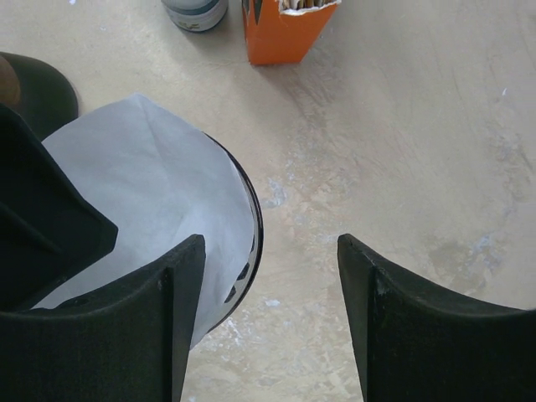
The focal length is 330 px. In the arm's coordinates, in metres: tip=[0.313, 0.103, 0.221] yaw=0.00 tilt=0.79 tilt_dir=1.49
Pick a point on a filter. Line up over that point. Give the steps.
Filter: pixel (151, 184)
Where the gripper would land: (257, 199)
Error right in the image ≈ -0.050 m
Error up in the image ≈ 0.026 m
Image right, in the arm's axes = (cos(yaw), sin(yaw)) = (cos(0.00), sin(0.00)) = (1.000, 0.000)
Image up, in the arm's axes = (-sin(yaw), cos(yaw)) = (0.000, 1.000)
Move = error right * image right + error up * image up = -0.050 * (1.000, 0.000) + 0.026 * (0.000, 1.000) = (-0.050, 0.026) m
New position = tip + move = (0.313, 0.103) + (-0.050, 0.026) = (0.263, 0.129) m
Length of the move = sqrt((-0.050)^2 + 0.026^2) = 0.056 m
Lined up before the move (within 0.02 m)? 0.056 >= 0.02, so no
